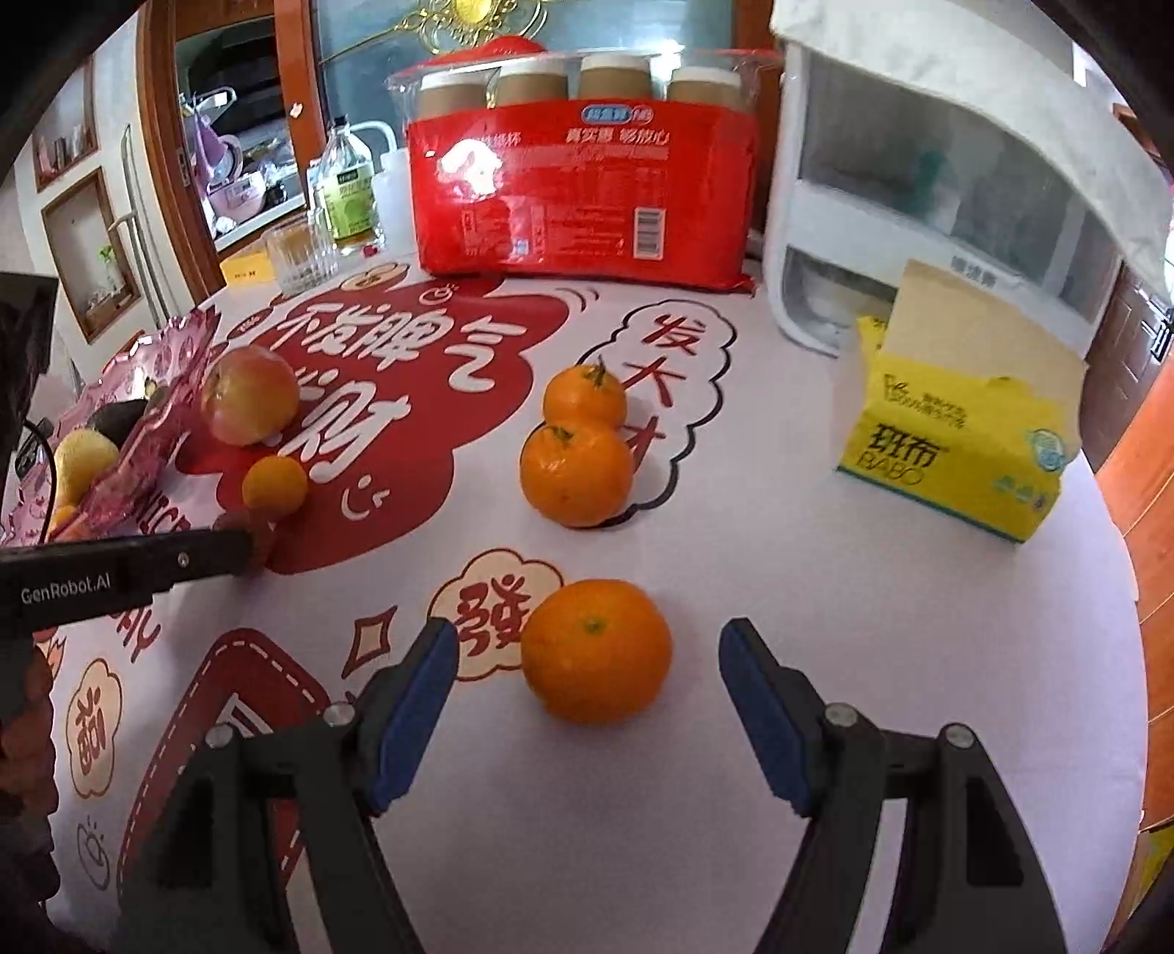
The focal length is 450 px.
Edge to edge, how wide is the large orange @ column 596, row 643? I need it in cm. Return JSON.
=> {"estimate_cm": 4.4}
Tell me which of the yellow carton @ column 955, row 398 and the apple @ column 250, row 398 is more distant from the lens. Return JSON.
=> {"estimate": "apple"}
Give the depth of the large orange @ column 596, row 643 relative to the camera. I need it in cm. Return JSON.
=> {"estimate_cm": 11.8}
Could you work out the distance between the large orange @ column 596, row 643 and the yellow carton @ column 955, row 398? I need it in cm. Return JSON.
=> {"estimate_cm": 19.6}
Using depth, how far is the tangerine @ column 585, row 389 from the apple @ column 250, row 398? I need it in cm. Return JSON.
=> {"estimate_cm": 19.1}
